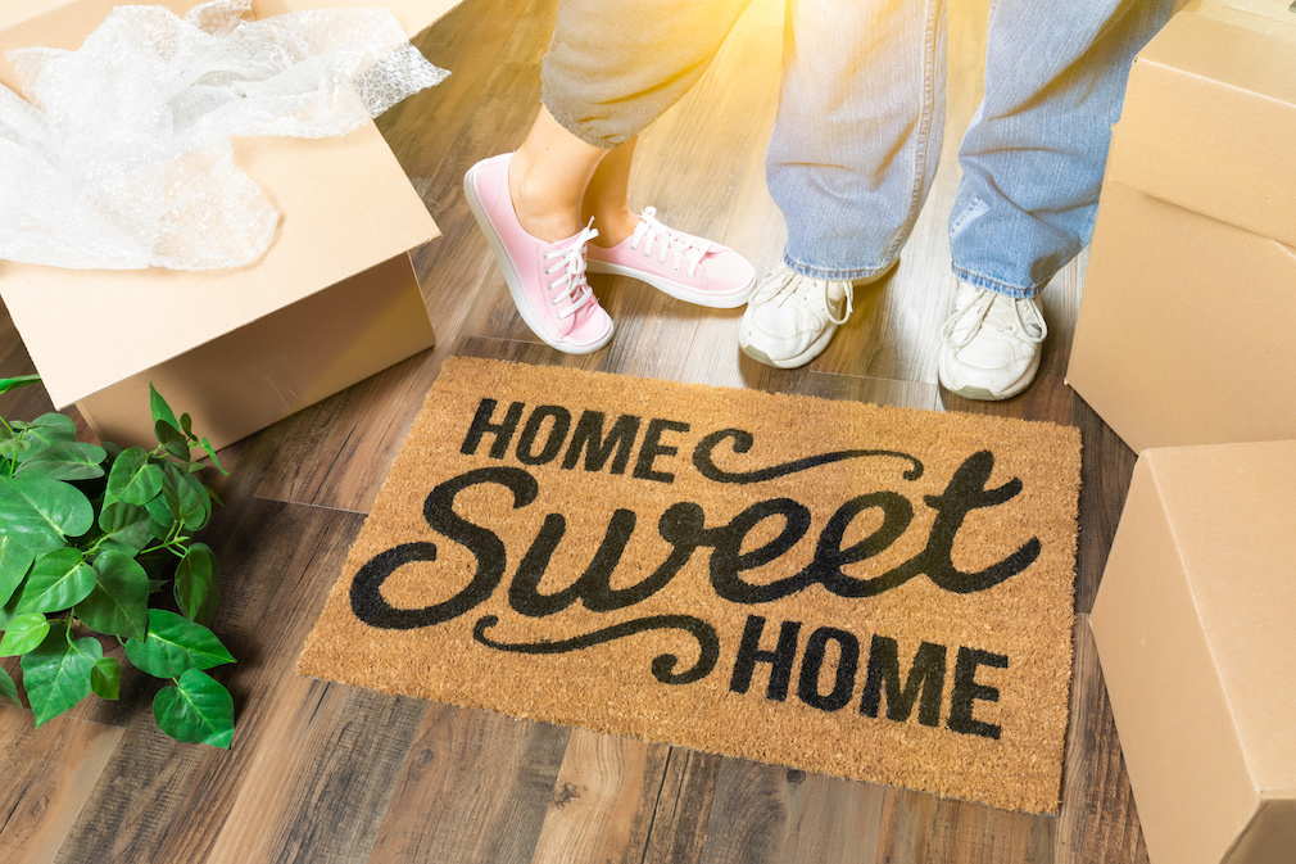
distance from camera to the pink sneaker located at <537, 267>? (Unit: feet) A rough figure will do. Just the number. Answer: 4
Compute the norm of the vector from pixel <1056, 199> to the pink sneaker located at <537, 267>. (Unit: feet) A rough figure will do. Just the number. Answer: 2
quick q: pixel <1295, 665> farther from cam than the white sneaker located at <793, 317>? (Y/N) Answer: N
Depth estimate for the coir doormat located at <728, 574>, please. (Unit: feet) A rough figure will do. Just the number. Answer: 4
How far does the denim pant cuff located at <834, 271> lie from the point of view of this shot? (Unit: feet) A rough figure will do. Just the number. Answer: 4
